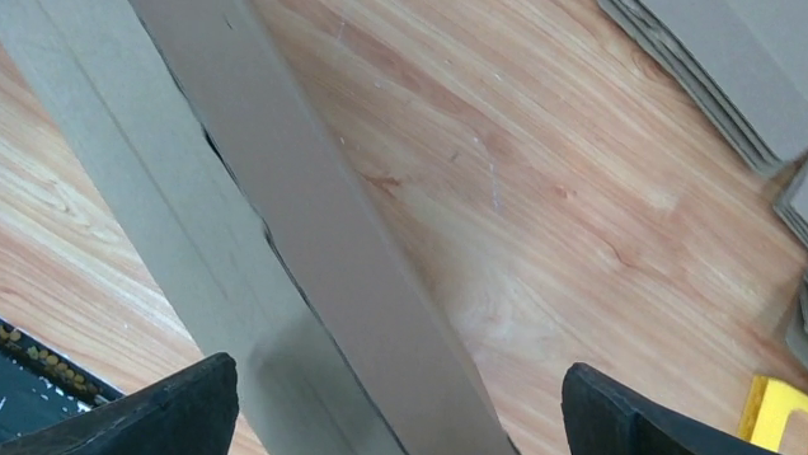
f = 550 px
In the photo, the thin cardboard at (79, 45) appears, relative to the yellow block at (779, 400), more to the left.
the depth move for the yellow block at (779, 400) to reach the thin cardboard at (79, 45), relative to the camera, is closer
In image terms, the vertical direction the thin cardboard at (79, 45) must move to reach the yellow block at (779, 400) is down.
